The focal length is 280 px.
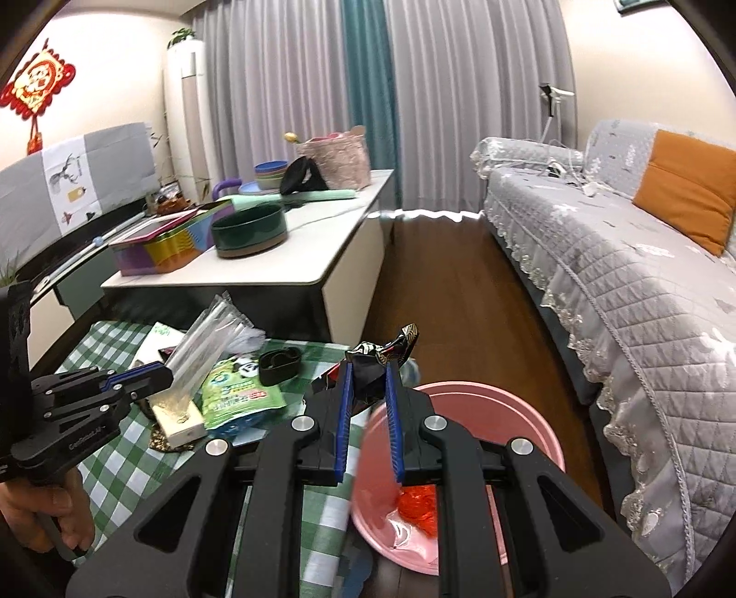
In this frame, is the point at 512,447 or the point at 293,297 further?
the point at 293,297

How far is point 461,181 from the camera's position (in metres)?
1.827

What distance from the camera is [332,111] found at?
168.0 centimetres

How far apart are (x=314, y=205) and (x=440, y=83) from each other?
1610 millimetres

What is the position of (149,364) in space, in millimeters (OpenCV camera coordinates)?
(-166, 47, 164)

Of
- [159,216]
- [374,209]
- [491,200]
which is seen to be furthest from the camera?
[491,200]

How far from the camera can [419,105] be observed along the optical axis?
159.2cm

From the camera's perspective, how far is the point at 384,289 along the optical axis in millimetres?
1124

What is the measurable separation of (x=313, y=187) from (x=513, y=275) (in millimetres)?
914

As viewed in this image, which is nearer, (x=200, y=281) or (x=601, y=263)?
(x=200, y=281)

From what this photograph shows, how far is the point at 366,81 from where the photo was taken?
1515mm

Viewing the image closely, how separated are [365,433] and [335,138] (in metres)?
0.803

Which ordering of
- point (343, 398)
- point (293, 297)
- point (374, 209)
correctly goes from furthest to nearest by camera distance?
point (374, 209) > point (293, 297) > point (343, 398)

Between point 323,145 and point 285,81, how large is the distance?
149.8 cm

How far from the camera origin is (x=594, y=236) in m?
0.459

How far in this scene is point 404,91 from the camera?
1.549 meters

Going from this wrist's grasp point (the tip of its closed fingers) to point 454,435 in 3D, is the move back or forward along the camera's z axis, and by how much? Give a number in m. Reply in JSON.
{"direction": "back", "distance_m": 0.057}

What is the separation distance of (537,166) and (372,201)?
1176 mm

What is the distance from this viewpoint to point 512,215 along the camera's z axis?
3.326ft

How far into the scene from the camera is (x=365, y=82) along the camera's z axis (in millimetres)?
1520

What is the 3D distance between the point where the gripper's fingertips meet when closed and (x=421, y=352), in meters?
0.704

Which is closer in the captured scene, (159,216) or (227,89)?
(159,216)

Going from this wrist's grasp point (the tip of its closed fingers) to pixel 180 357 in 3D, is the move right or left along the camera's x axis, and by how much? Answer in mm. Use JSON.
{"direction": "left", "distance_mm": 145}

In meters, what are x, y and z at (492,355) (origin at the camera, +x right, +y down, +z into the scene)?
(0.366, 0.155, 0.761)

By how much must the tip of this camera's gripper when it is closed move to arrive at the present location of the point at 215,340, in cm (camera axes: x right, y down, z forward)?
(-11.9, -0.7, 6.6)

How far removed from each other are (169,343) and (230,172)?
2.157 m

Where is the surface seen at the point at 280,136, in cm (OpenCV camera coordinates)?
(-66.2, -125.2, 180.4)
